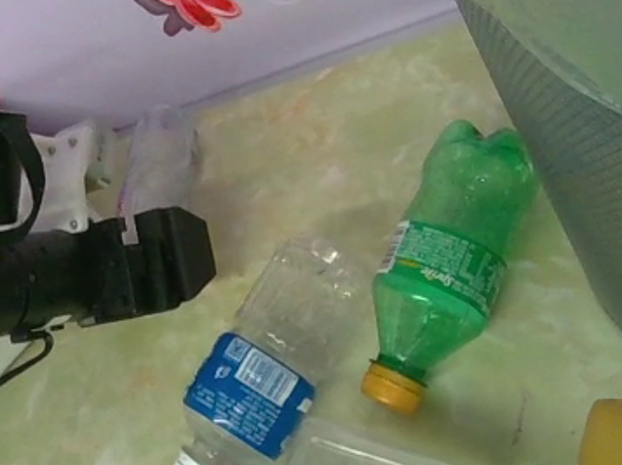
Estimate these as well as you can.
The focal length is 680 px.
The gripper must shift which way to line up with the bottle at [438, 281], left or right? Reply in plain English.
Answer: To reach the bottle at [438, 281], the hand has to go right.
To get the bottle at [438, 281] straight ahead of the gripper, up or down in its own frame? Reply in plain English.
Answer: For pointing at the bottle at [438, 281], the required vertical shift in gripper coordinates is down.
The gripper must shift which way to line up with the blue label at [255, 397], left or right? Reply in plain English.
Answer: To reach the blue label at [255, 397], the hand has to go right.
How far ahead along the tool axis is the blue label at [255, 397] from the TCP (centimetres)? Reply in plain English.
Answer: The approach depth from the fingertips to the blue label at [255, 397] is about 20.5 centimetres.
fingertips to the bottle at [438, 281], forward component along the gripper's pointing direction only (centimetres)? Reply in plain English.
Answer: Projected onto the approach axis, the distance from the fingertips to the bottle at [438, 281] comes to 22.0 centimetres.
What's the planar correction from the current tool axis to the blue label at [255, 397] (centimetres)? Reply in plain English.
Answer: Aligning the claw with the blue label at [255, 397] in the end effector's frame takes 1.2 centimetres to the right and 18.2 centimetres down.
